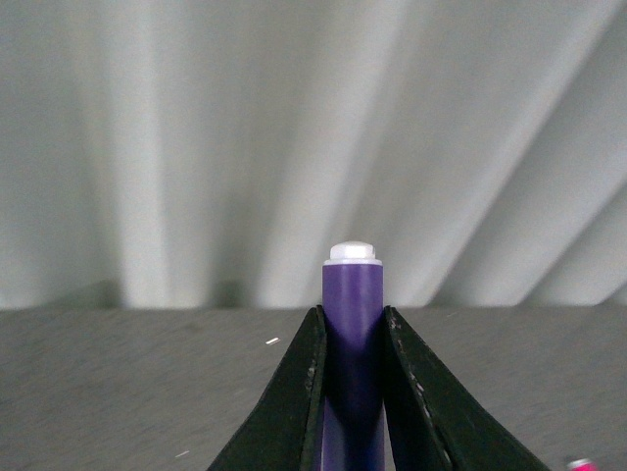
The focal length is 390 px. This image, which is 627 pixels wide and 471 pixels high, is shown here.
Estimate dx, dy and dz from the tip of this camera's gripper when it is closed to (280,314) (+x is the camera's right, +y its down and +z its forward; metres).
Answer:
(-0.046, 0.062, 0.343)

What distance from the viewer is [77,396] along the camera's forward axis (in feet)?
1.059

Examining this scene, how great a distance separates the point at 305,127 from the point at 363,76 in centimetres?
6.4

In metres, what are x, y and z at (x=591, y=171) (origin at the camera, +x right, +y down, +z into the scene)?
(0.304, -0.077, 0.423)

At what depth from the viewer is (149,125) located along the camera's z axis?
0.273 meters

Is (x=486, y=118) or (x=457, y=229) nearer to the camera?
(x=486, y=118)

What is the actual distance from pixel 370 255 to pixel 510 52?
0.308 m

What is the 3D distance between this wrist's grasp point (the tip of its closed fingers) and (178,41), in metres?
0.226

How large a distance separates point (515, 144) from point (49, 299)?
478mm

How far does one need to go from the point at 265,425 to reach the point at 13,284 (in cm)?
40.8

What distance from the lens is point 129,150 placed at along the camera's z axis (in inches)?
11.64

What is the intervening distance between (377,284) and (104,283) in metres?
0.414

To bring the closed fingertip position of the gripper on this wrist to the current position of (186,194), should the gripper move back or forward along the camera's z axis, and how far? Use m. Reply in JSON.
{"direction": "forward", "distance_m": 0.225}

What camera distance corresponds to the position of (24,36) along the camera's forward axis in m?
0.265

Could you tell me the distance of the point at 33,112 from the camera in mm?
297

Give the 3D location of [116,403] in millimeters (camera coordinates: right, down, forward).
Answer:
(-166, 136, 326)

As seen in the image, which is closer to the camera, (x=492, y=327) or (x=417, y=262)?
(x=417, y=262)

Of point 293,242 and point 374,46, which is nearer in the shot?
point 374,46

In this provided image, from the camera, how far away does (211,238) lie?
1.254ft

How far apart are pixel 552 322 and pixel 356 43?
1.620 ft

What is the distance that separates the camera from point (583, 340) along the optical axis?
0.545m

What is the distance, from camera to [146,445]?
0.307 metres

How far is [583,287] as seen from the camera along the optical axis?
58.5 cm

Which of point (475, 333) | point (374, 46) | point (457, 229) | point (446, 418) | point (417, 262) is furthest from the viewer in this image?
point (475, 333)

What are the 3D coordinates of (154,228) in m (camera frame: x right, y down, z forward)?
(-0.138, -0.011, 0.337)

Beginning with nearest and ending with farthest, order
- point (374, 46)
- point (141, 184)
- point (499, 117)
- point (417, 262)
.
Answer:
1. point (374, 46)
2. point (141, 184)
3. point (499, 117)
4. point (417, 262)

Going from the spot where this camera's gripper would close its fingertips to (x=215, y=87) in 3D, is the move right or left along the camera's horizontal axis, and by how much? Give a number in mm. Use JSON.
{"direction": "left", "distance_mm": 81}
